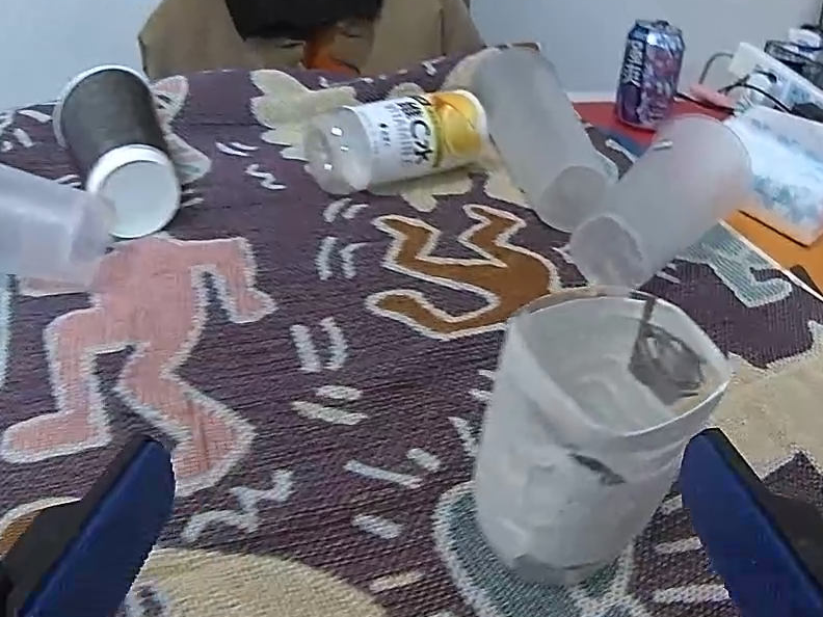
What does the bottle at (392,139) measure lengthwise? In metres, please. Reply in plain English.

Lengthwise, the bottle at (392,139) comes in at around 0.14 metres.

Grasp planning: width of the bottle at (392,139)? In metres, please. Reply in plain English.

The bottle at (392,139) has a width of 0.06 metres.

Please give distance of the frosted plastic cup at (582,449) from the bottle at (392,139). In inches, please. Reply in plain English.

The estimated distance from the bottle at (392,139) to the frosted plastic cup at (582,449) is 13 inches.

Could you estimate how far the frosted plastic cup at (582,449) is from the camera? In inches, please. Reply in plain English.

Along the camera's viewing axis, the frosted plastic cup at (582,449) is 7 inches out.

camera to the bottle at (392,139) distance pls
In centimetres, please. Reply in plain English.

From where the picture was taken, the bottle at (392,139) is about 45 centimetres away.

